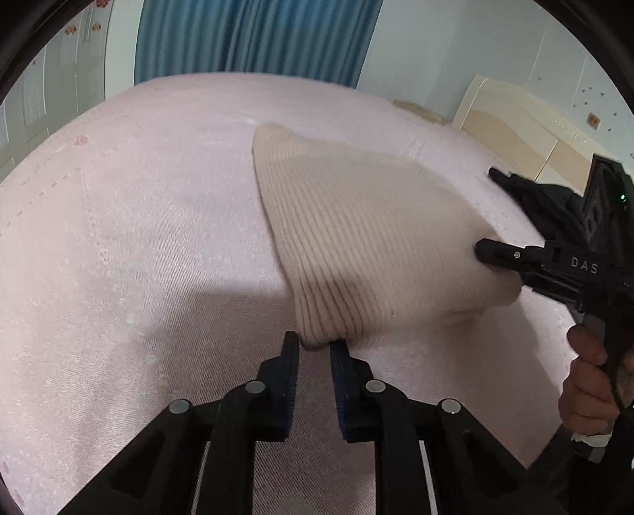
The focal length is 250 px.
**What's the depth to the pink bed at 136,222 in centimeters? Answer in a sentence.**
The distance from the camera to the pink bed at 136,222 comes out to 18.1 centimetres.

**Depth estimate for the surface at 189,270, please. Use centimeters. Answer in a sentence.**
The surface at 189,270 appears at a camera distance of 15.9 centimetres.

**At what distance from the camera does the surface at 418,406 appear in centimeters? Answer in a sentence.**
In this image, the depth of the surface at 418,406 is roughly 6.6 centimetres.

